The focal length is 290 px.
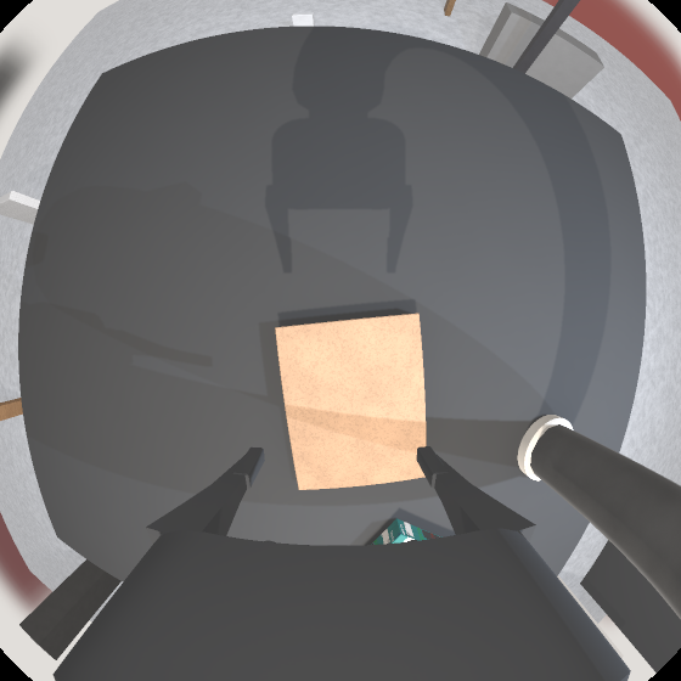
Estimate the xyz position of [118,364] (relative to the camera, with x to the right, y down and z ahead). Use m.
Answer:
(-0.293, 0.031, 0.297)

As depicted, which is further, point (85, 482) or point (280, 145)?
point (85, 482)

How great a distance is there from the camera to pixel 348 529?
12.05 inches

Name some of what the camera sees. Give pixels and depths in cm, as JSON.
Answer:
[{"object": "box", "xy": [354, 400], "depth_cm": 27.6}]

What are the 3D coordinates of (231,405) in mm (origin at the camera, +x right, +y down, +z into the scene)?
(-122, 73, 298)

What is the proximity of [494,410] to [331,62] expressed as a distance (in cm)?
51.9

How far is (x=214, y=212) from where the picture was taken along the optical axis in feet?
0.939

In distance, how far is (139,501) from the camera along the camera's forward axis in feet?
1.013

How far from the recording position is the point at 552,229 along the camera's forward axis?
0.929 ft

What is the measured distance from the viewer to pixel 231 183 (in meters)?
0.284

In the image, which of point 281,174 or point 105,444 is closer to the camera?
point 281,174

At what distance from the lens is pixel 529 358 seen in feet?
0.960

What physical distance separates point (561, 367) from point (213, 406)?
1.423 feet

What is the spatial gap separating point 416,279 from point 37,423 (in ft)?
2.296

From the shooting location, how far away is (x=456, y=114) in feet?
0.904

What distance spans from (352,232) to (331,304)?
0.080 m

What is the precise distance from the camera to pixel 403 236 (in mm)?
287
